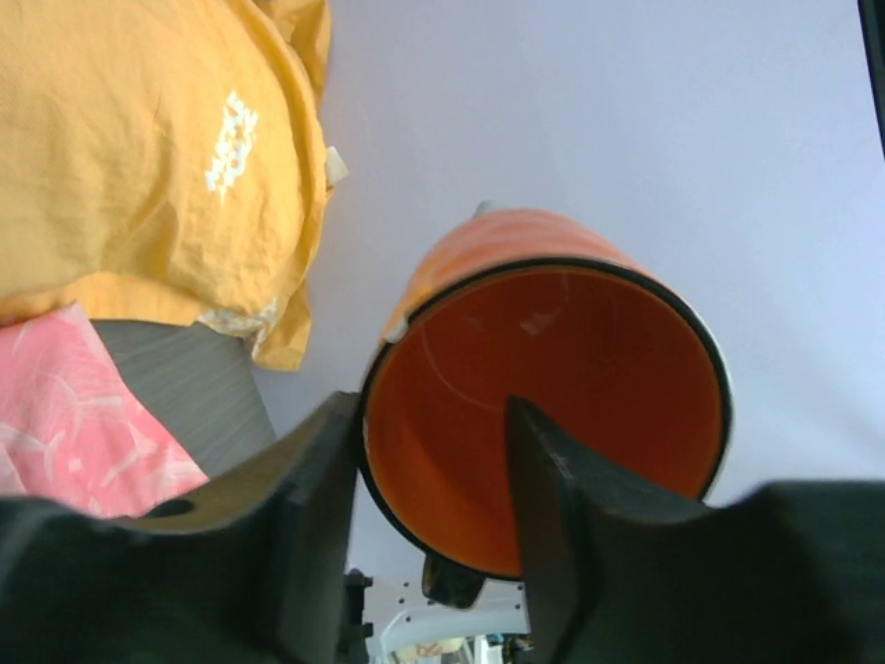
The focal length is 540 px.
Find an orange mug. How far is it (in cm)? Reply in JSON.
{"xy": [523, 305], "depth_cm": 19.3}
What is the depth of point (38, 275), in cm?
37.1
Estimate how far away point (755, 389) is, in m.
0.79
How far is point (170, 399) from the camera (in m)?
0.58
